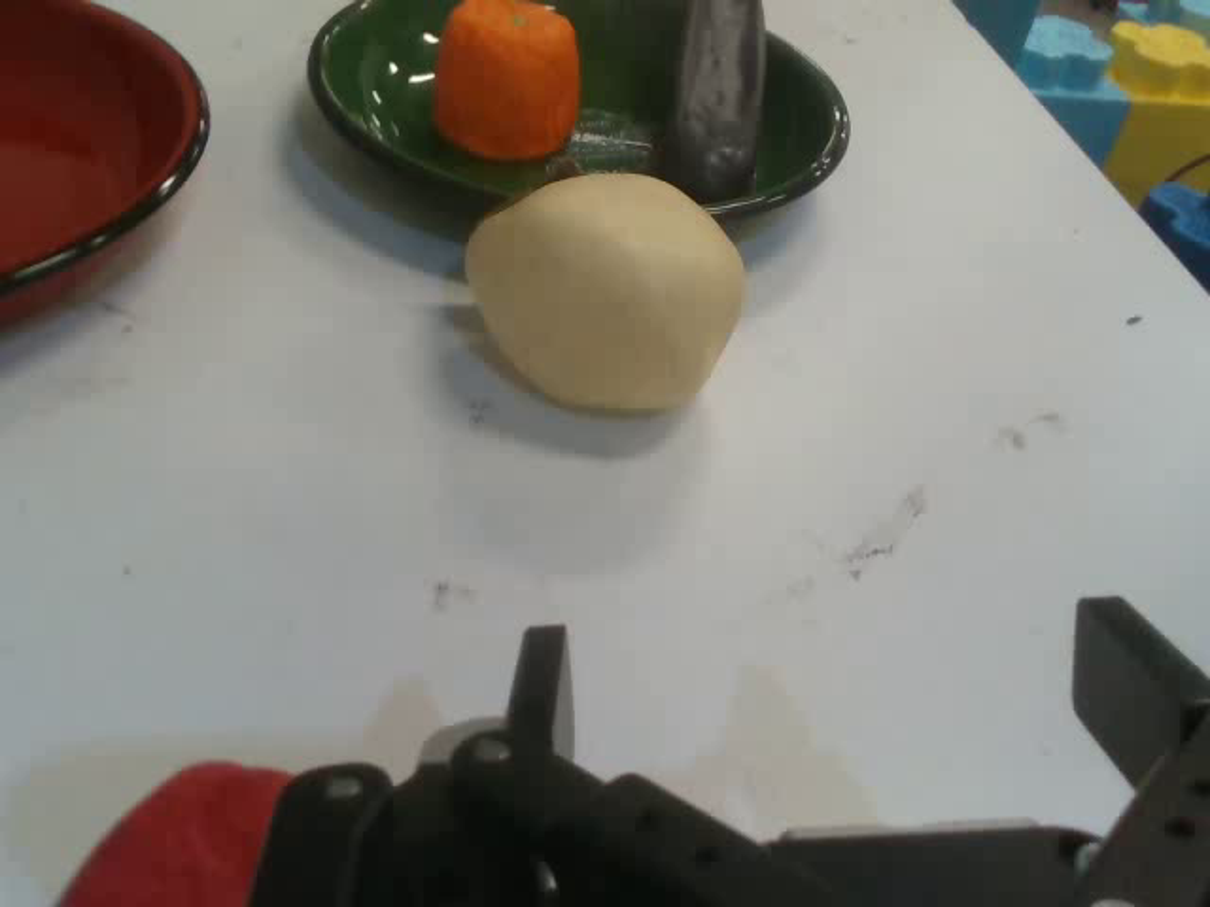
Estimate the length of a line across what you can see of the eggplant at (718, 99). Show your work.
Actual span ≈ 3.5 cm
Endpoints: (675, 94), (761, 105)
Span in pixels = √((761 − 675)² + (105 − 94)²) = 87 px
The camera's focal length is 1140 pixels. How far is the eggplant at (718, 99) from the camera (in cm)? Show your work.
Distance from the camera = focal length × actual span ÷ span in pixels = 1140 × 3.5 ÷ 87 = 45.9 cm
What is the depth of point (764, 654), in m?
0.31
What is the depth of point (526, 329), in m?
0.35
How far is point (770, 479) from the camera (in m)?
0.36
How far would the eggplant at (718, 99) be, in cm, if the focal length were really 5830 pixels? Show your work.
Distance from the camera = focal length × actual span ÷ span in pixels = 5830 × 3.5 ÷ 87 = 234.5 cm
